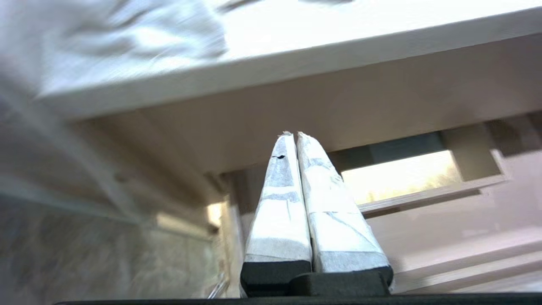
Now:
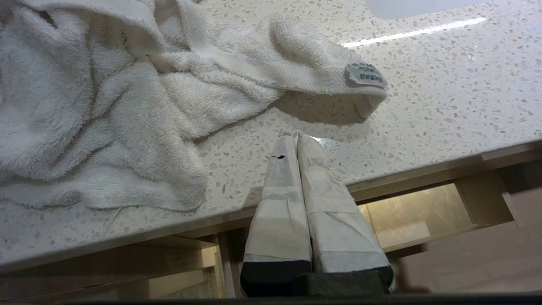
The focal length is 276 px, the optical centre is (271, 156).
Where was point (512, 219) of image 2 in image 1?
[499, 172]
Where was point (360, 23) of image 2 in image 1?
out of view
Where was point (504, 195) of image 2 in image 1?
[493, 151]
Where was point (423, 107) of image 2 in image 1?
out of view
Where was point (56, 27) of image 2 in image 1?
out of view
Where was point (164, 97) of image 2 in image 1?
out of view
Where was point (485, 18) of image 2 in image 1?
out of view
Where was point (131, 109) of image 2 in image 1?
out of view
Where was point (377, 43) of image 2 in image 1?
out of view
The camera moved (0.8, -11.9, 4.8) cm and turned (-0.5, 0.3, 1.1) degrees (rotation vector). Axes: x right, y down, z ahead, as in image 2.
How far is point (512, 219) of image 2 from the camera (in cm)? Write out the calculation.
In image 1: (499, 172)
Lens distortion: small
With the camera's turn undone = (499, 172) rotated by (0.5, -0.3, -1.1) degrees = (497, 165)
Parallax in y = 165 − 219 = -54 px
Pixels from centre = 165 − 156 = 9 px
Depth = (focal length × move down − pixels from centre × move ahead) ÷ parallax = (276 × (-11.9) − 9 × 4.8) ÷ (-54) = (-3284.4 − 43.2) ÷ (-54) = -3327.6 ÷ (-54) = 61.6 cm
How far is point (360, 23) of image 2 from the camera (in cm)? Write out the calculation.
In image 1: out of view, so can't triangulate
Estimated depth ≈ 22.7 cm
